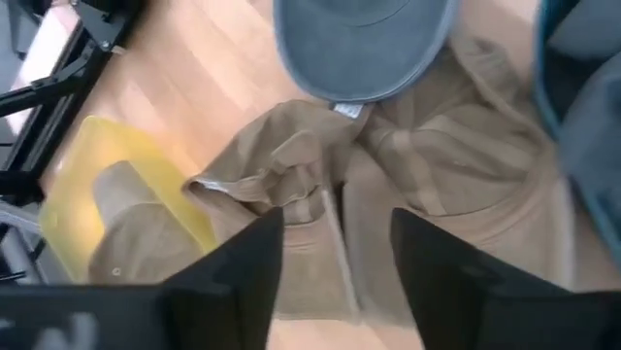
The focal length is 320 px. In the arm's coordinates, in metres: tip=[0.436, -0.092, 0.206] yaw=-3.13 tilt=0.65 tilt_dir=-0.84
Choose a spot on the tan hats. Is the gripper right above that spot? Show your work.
Tan hats: at (408, 194)
Where the gripper would land: (419, 215)
Gap right in the picture ≈ -0.009 m
Gap up in the picture ≈ 0.019 m
Picture right, in the arm's axes = (cos(yaw), sin(yaw)) = (cos(-3.13), sin(-3.13)) = (-1.000, -0.012)
Picture up, in the arm's axes = (-sin(yaw), cos(yaw)) = (0.012, -1.000)
Move = gap right · picture right + gap up · picture up = -0.009 · (-1.000, -0.012) + 0.019 · (0.012, -1.000) = (0.009, -0.019) m
Goal = tip + move = (0.436, -0.092) + (0.009, -0.019) = (0.445, -0.111) m
Length of the move = √(0.009² + (-0.019)²) = 0.021 m
Lined up (within 0.02 m)? 0.021 ≥ 0.02, so no
